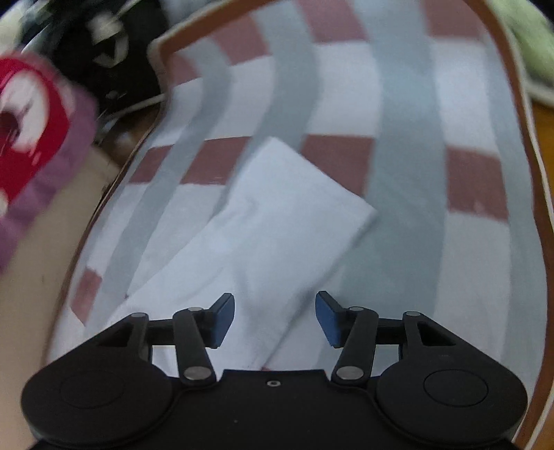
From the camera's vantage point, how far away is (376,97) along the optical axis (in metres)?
0.22

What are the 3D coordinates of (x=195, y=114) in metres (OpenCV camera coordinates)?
(-0.118, -0.181, 0.337)

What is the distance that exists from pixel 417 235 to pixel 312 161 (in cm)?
10.9

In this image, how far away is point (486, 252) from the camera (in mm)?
126

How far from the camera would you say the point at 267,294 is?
0.565 feet

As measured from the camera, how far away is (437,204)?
0.511 feet

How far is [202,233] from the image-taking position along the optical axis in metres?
0.22

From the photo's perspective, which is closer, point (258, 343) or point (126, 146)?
point (258, 343)

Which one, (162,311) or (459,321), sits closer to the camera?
(459,321)

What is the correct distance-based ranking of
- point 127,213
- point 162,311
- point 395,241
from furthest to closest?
1. point 127,213
2. point 162,311
3. point 395,241

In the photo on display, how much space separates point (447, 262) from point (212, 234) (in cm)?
18.4

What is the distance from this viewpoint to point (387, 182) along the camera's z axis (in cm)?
17.9

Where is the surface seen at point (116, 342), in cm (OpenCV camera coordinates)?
(-5.4, 3.6, 6.9)

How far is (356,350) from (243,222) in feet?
0.52

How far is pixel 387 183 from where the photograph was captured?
0.18 m

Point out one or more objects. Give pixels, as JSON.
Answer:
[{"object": "table", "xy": [519, 114]}]

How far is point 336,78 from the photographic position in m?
0.24

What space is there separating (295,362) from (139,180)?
30.9cm
